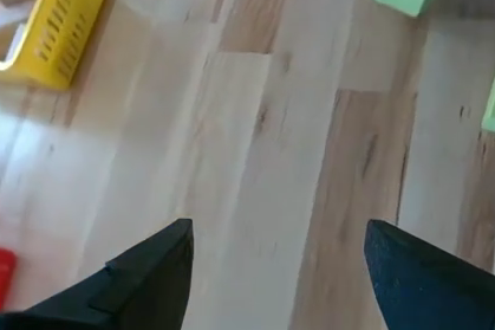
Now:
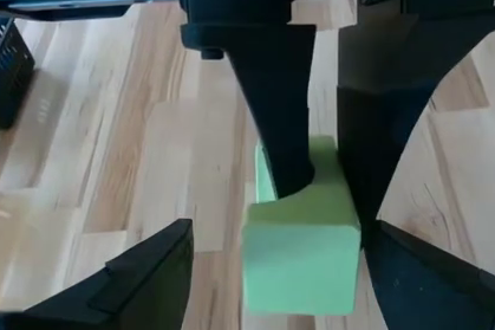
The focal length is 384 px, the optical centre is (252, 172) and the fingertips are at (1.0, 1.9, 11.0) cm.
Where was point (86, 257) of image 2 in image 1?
[221, 78]
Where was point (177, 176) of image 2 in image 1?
[339, 3]
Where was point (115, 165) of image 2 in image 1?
out of view
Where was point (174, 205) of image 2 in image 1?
[331, 38]
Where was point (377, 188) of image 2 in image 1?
out of view
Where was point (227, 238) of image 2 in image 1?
[397, 82]
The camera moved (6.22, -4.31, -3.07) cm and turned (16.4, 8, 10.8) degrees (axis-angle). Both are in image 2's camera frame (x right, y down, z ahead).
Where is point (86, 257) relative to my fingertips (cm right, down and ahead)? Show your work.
In image 1: (221, 78)
Lens distortion: small
Without the rotation = (221, 78) rotated by (-16.4, -8, -10.8) degrees = (161, 201)
Disparity in x = 161 − 86 = 75 px
Pixels from centre = 161 − 252 = -91 px
Depth = (focal length × move right − pixels from centre × move ahead) ÷ disparity = (384 × 6.22 − (-91) × (-3.07)) ÷ 75 = (2388.48 − 279.37) ÷ 75 = 2109.11 ÷ 75 = 28.1 cm
Right of the camera = (x − centre x) × depth ÷ focal length = (86 − 252) × 28.1 ÷ 384 = -12.1 cm
Down from the camera = (y − centre y) × depth ÷ focal length = (257 − 172) × 28.1 ÷ 384 = 6.2 cm
From the fingertips = (right, down, depth) − fingertips = (-12.1, 6.2, 28.1) − (1.0, 1.9, 11.0) = (-13.1, 4.3, 17.1) cm
Between the fingers? no
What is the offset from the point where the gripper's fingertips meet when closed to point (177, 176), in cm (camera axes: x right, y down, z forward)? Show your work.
In image 1: (339, 3)
Lens distortion: small
Without the rotation = (339, 3) rotated by (-16.4, -8, -10.8) degrees = (259, 117)
Disparity in x = 259 − 177 = 82 px
Pixels from centre = 259 − 252 = 7 px
Depth = (focal length × move right − pixels from centre × move ahead) ÷ disparity = (384 × 6.22 − 7 × (-3.07)) ÷ 82 = (2388.48 − (-21.49)) ÷ 82 = 2409.97 ÷ 82 = 29.4 cm
Right of the camera = (x − centre x) × depth ÷ focal length = (177 − 252) × 29.4 ÷ 384 = -5.7 cm
Down from the camera = (y − centre y) × depth ÷ focal length = (176 − 172) × 29.4 ÷ 384 = 0.3 cm
From the fingertips = (right, down, depth) − fingertips = (-5.7, 0.3, 29.4) − (1.0, 1.9, 11.0) = (-6.7, -1.6, 18.4) cm
Between the fingers? no
